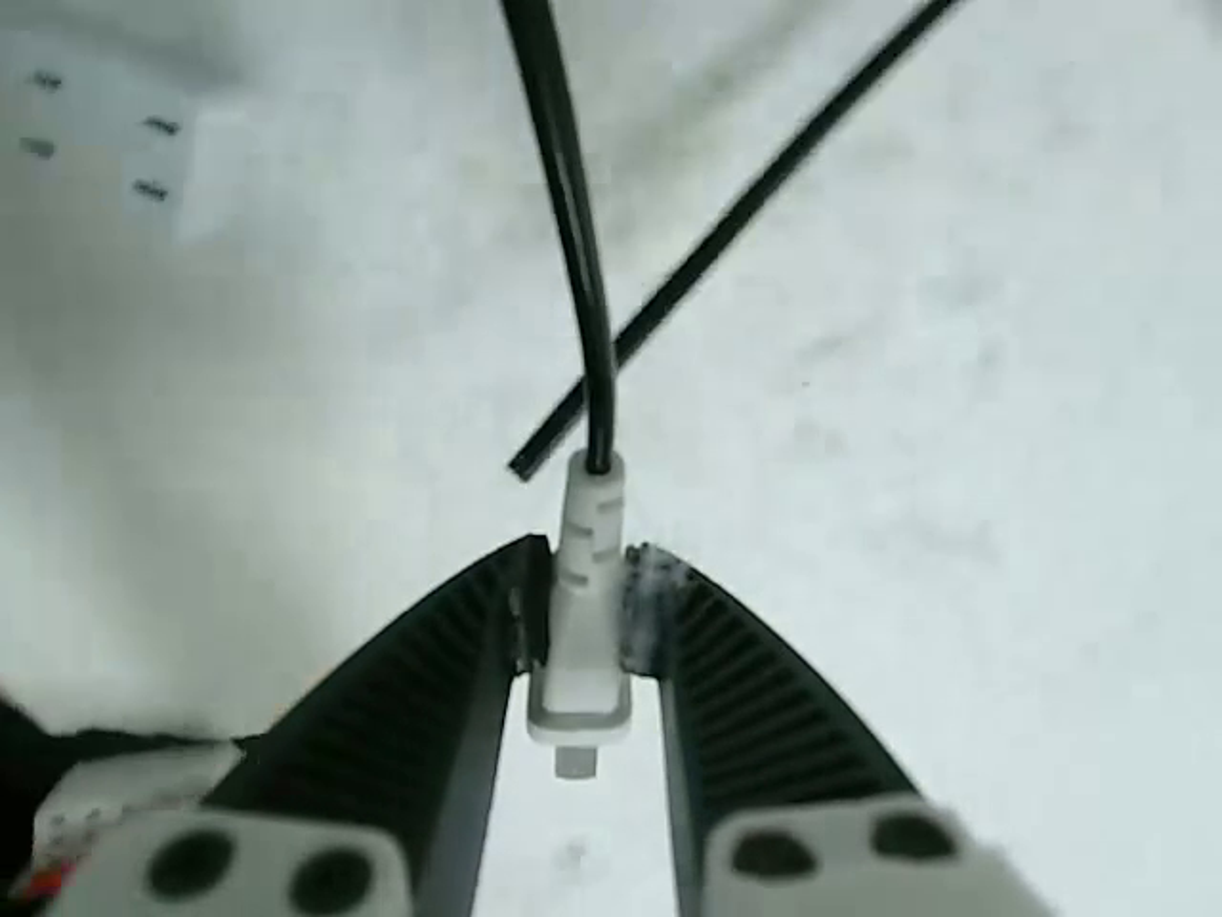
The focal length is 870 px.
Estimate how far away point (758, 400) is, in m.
0.206
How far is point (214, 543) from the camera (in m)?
0.223
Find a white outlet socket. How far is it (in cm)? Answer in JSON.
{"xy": [104, 106], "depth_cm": 17.9}
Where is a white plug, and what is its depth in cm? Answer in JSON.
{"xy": [579, 711], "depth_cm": 12.6}
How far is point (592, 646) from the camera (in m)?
0.124
